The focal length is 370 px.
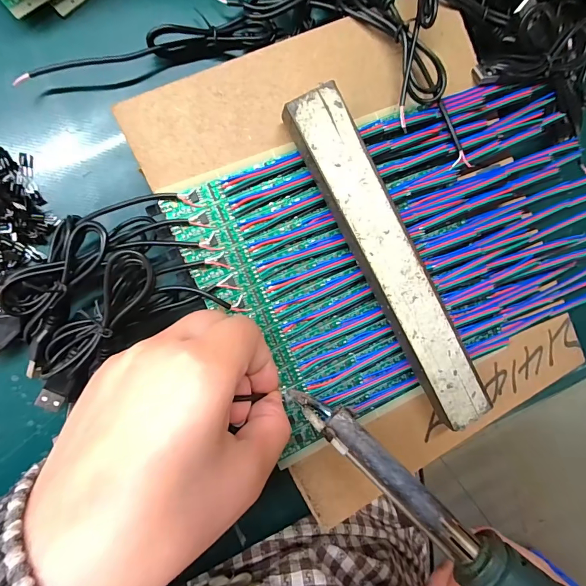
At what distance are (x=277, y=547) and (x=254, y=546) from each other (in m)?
0.016

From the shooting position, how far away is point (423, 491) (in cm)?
16.8

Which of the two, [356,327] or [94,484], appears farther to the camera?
[356,327]

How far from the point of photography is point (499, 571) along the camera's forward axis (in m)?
0.151

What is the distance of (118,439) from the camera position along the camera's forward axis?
12.1cm

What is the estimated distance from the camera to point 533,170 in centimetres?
22.6

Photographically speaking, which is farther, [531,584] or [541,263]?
[541,263]

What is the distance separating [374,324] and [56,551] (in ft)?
0.557

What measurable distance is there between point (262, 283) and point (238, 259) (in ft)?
0.060

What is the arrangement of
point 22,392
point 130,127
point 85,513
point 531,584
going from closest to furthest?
point 85,513
point 531,584
point 130,127
point 22,392

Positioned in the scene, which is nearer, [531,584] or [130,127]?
[531,584]

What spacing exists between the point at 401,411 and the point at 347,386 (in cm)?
4.0

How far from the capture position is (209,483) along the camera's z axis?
0.126 meters

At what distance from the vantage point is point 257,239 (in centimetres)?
19.9

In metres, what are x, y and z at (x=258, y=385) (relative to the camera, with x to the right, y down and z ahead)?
(-0.017, 0.047, 0.184)

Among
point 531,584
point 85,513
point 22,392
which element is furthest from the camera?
point 22,392

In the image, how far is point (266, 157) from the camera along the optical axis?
198 millimetres

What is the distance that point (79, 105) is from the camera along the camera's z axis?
21.4cm

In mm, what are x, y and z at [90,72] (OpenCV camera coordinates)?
(-117, -128, 212)

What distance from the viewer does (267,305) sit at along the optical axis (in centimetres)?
20.2

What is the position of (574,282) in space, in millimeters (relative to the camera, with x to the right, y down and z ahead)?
(183, -7, 239)

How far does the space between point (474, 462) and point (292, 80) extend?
157.7cm
